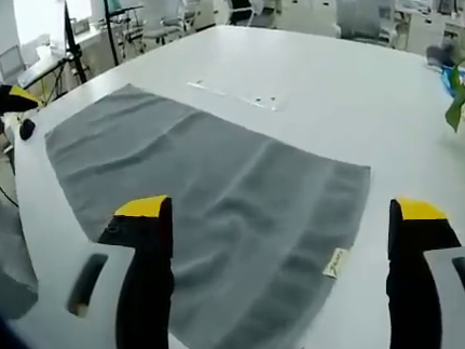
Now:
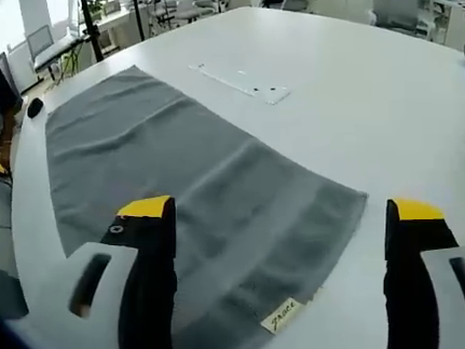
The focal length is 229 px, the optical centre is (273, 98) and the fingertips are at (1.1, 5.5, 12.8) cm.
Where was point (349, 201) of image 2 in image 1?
[358, 173]
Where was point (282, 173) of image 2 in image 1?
[302, 161]
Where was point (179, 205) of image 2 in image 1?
[224, 199]
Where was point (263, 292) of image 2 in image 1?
[317, 247]
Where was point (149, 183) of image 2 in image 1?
[186, 186]
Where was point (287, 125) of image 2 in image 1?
[294, 126]
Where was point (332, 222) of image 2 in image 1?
[350, 189]
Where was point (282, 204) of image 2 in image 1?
[309, 184]
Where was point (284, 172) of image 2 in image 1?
[303, 160]
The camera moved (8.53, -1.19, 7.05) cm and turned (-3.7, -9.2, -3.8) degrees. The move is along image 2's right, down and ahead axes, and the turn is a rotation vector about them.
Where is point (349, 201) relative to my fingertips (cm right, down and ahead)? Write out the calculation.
Match in image 1: (358, 173)
Lens distortion: significant, but it mostly cancels in the depth
With the camera's turn undone = (358, 173) rotated by (3.7, 9.2, 3.8) degrees = (395, 169)
Parallax in x = 395 - 349 = 46 px
Pixels from centre = 395 - 273 = 122 px
Depth = (focal length · move right - pixels from centre · move ahead) / parallax = (229 · 8.53 - 122 · 7.05) / 46 = (1953.37 - 860.1) / 46 = 1093.27 / 46 = 23.8 cm
Right of the camera ≈ 8.8 cm
Down from the camera ≈ 12.2 cm
From the fingertips = (right, down, depth) - fingertips = (8.8, 12.2, 23.8) - (1.1, 5.5, 12.8) = (7.7, 6.7, 11.0) cm
Between the fingers? no
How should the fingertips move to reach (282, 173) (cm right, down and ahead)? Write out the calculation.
Match in image 1: (302, 161)
Lens distortion: small
With the camera's turn undone = (302, 161) rotated by (3.7, 9.2, 3.8) degrees = (336, 150)
Parallax in x = 336 - 282 = 54 px
Pixels from centre = 336 - 273 = 63 px
Depth = (focal length · move right - pixels from centre · move ahead) / parallax = (229 · 8.53 - 63 · 7.05) / 54 = (1953.37 - 444.15) / 54 = 1509.22 / 54 = 27.9 cm
Right of the camera ≈ 1.1 cm
Down from the camera ≈ 9.5 cm
From the fingertips = (right, down, depth) - fingertips = (1.1, 9.5, 27.9) - (1.1, 5.5, 12.8) = (0.0, 4.0, 15.1) cm
Between the fingers? no
